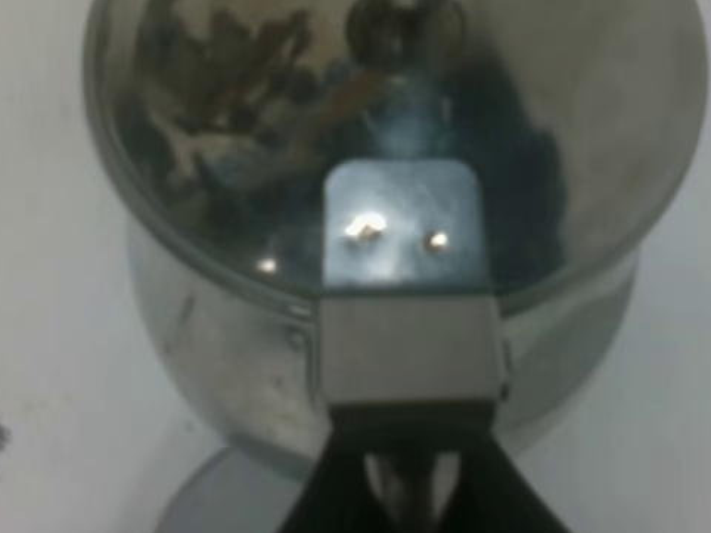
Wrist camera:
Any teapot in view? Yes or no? Yes.
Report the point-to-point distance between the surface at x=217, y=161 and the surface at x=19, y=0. 9.2cm.
